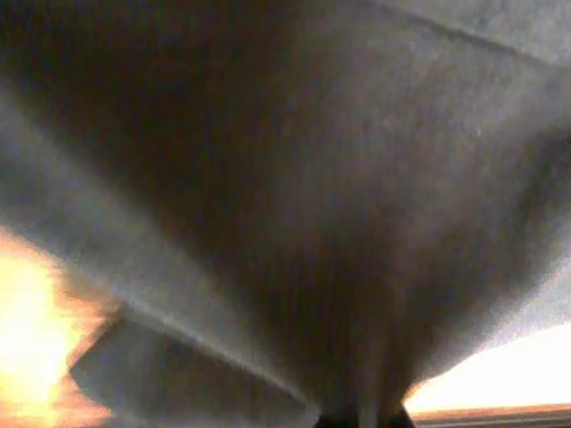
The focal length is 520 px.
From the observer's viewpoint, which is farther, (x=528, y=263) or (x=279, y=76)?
(x=528, y=263)

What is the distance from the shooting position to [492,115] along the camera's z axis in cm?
10.1

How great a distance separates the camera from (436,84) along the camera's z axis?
0.313 feet

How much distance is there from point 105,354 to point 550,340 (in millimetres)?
136

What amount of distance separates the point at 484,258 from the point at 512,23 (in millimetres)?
60

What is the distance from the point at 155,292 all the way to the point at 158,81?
0.055 m

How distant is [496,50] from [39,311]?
0.394 feet

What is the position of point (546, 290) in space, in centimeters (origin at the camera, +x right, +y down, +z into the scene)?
(7.0, 2.1, 13.2)

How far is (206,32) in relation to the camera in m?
0.088

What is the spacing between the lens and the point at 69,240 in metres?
0.119

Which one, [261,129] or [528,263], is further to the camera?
[528,263]

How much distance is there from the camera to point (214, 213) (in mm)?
116

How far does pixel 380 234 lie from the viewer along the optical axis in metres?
0.121

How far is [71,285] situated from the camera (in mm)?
130

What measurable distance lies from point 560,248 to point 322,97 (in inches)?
2.78

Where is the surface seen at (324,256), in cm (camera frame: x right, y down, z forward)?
(1.0, 1.0, 12.5)

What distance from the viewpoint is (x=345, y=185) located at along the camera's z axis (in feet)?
0.365

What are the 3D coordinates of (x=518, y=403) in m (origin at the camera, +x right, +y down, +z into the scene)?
(0.090, 0.073, 0.188)

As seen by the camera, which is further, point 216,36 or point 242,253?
point 242,253

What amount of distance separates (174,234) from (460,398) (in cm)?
12.5

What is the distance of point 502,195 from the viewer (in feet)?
0.372
